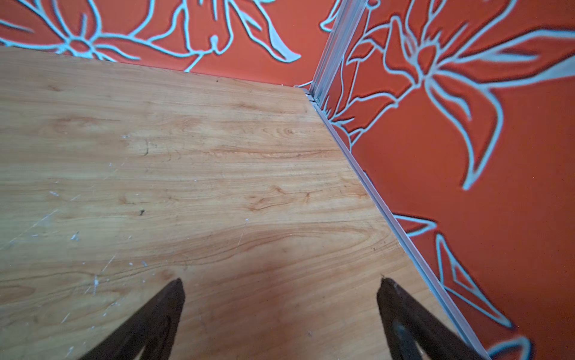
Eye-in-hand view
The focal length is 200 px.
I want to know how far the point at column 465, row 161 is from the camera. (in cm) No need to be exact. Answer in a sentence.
From the lens, the point at column 465, row 161 is about 26 cm away.
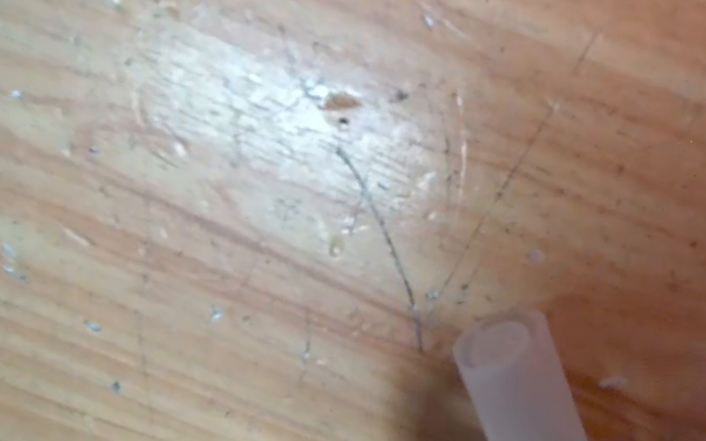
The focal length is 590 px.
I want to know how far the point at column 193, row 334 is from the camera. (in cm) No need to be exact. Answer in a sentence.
From the lens, the point at column 193, row 334 is about 12 cm away.
